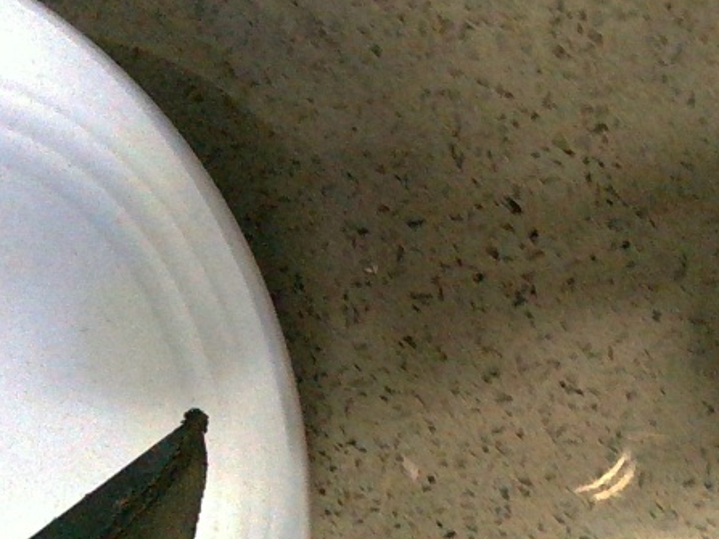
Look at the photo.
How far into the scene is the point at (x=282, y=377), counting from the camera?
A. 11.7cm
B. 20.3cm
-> A
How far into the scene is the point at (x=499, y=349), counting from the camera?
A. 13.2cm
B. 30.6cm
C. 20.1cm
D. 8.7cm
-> A
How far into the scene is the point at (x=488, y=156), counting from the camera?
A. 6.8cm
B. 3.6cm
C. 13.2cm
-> C
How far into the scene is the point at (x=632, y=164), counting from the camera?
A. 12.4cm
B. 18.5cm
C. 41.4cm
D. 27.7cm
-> A
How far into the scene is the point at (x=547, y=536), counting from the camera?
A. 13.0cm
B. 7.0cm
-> A
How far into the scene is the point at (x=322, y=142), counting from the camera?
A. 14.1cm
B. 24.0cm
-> A
